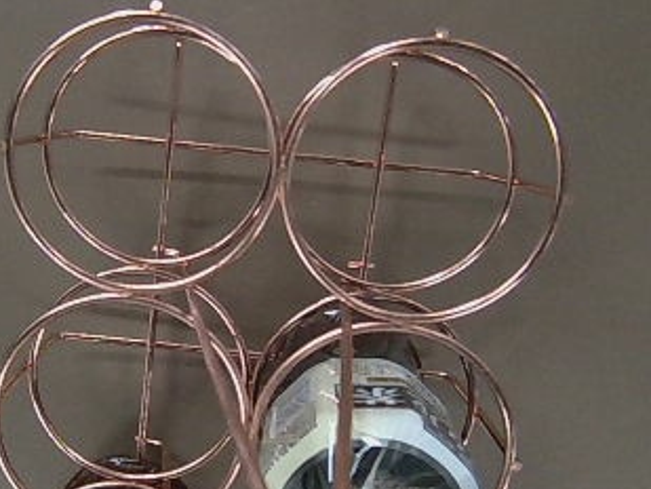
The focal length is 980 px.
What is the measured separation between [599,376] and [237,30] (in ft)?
0.710

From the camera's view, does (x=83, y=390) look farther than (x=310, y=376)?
Yes

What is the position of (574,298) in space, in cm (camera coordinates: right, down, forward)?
(10.6, 2.4, 44.1)

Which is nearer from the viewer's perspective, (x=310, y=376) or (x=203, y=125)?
(x=310, y=376)

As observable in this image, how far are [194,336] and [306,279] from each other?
0.183 feet

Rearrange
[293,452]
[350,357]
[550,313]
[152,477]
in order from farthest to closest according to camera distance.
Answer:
[550,313]
[152,477]
[350,357]
[293,452]

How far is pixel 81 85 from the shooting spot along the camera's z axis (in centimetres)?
42.8

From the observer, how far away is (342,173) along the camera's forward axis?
0.434 metres

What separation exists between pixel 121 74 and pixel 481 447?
22.9cm

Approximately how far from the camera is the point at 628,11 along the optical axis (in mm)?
435

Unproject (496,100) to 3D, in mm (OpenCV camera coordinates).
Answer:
(70, -60, 435)

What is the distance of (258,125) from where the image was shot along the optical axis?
1.417ft

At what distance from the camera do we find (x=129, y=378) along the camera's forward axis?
17.18 inches

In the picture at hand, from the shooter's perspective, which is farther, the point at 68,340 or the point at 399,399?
the point at 68,340

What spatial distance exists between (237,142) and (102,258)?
0.259 ft

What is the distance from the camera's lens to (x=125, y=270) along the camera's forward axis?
431mm

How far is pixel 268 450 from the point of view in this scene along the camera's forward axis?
306 mm

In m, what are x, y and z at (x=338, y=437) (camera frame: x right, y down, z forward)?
(0.004, 0.053, 0.271)

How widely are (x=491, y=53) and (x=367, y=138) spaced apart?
6.0cm

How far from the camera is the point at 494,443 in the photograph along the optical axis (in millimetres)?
443

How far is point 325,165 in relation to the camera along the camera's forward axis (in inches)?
17.09

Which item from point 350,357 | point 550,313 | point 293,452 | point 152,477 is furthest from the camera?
point 550,313

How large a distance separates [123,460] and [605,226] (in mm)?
233
